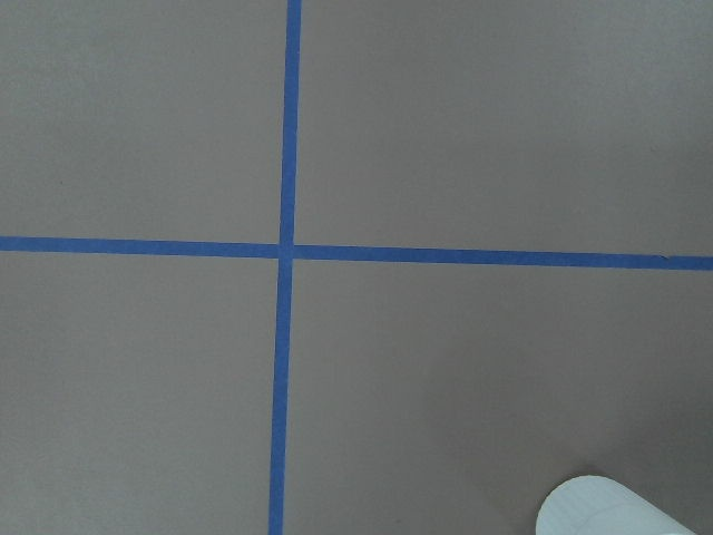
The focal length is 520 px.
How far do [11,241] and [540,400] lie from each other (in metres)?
0.383

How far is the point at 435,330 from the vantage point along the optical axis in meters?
0.360

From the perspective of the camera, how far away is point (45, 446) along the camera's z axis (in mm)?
353

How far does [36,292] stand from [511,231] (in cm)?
33.3

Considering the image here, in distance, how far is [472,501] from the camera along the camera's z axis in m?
0.355

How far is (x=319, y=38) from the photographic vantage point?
367 mm

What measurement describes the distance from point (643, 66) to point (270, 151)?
0.896ft

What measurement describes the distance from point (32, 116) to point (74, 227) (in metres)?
0.084

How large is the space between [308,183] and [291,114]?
5.0 cm

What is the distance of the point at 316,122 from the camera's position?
36.5 cm

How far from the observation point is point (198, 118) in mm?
363

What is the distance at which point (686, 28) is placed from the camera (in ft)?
1.218

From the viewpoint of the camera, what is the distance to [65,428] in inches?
13.92

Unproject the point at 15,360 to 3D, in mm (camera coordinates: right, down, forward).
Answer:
(-235, 62, 355)

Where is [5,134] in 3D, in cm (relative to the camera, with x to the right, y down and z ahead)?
(-24.6, -9.5, 36.1)

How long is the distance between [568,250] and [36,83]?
15.43 inches

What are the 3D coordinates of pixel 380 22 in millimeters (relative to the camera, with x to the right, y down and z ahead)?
(17, -176, 368)

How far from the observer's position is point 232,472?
0.354 meters
